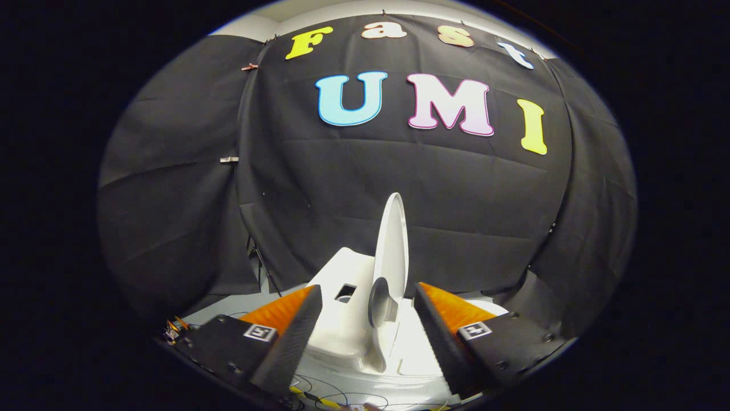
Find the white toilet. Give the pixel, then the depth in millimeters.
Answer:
(348, 308), 384 millimeters

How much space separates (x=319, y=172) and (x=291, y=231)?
1.537ft

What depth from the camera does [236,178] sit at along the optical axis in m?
0.829

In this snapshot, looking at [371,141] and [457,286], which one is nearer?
[371,141]

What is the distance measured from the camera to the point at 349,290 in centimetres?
47.0

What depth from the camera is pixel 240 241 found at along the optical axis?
942mm

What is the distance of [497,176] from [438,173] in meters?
0.274

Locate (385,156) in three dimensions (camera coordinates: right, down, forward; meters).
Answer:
(0.065, -0.255, 0.741)

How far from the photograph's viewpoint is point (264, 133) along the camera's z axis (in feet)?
2.699

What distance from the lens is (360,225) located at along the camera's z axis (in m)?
0.903

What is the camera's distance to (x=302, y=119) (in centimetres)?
74.8

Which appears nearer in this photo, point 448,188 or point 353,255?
point 353,255

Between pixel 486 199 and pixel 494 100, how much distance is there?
0.531 metres

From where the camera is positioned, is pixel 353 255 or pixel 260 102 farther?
pixel 260 102

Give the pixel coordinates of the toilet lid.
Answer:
[393, 245]

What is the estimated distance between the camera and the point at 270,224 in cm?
103.3

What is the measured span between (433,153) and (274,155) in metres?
0.805

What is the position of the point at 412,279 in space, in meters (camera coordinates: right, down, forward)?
(0.242, 0.467, 0.972)

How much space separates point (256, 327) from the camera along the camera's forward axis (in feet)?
0.205
